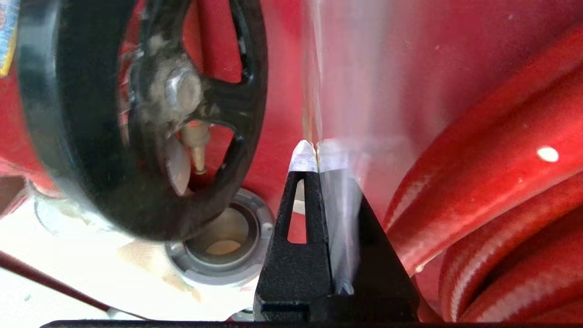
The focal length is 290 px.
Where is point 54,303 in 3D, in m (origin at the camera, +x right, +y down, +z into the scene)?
(-0.276, 0.162, 0.335)

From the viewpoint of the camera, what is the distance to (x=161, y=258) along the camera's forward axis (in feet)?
0.877

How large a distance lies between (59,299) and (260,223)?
265 millimetres

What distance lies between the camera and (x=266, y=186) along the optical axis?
32.0 centimetres

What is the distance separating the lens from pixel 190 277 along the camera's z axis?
0.266 m

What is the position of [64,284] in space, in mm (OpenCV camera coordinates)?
(-260, 137, 330)

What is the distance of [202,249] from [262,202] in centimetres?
7.6

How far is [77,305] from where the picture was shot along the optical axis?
1.189 feet

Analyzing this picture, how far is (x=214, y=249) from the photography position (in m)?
0.282

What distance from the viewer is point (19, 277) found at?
0.295m

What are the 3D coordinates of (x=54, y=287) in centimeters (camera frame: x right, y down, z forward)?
(-27.2, 14.1, 33.1)

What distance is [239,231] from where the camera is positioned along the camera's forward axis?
0.968 ft

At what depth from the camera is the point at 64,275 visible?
293 millimetres

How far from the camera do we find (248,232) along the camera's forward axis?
0.292 m
